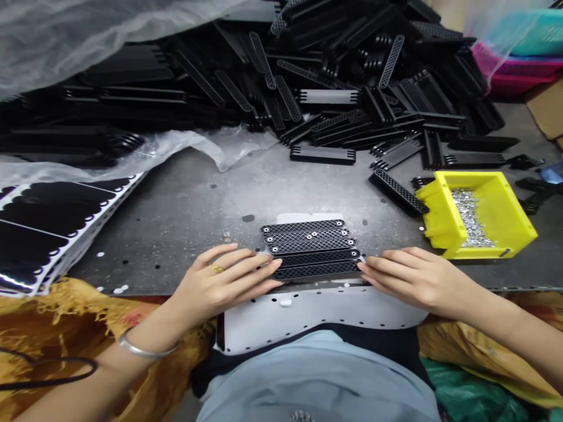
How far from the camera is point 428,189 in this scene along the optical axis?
0.981ft

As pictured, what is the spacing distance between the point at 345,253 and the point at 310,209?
120 mm

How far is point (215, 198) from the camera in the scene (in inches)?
14.09

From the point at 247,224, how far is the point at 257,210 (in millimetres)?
37

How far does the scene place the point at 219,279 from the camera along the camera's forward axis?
0.22 meters

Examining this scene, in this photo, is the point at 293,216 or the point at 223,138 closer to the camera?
the point at 293,216

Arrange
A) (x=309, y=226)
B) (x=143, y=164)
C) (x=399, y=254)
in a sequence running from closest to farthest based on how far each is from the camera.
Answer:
(x=399, y=254) → (x=309, y=226) → (x=143, y=164)

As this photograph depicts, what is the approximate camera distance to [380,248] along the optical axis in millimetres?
303

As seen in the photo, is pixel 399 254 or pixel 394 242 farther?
pixel 394 242

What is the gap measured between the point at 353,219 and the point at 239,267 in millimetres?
218

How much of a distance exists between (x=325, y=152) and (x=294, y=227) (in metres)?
0.21

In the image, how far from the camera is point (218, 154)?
357mm

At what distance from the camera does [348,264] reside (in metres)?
0.26

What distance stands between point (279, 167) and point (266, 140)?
0.09 metres

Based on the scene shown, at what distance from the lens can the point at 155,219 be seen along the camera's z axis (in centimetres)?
35.0

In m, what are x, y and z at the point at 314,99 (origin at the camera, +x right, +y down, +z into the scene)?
(0.072, -0.319, 0.400)

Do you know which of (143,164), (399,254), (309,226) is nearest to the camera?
(399,254)

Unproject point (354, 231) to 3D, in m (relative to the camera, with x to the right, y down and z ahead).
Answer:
(0.131, 0.048, 0.318)

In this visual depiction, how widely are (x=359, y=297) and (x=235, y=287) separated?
0.19m

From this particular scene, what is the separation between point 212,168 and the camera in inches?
15.09

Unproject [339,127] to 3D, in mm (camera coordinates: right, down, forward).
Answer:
(121, -229, 376)

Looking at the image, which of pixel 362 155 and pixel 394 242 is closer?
pixel 394 242

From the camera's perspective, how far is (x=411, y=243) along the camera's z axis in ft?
1.00
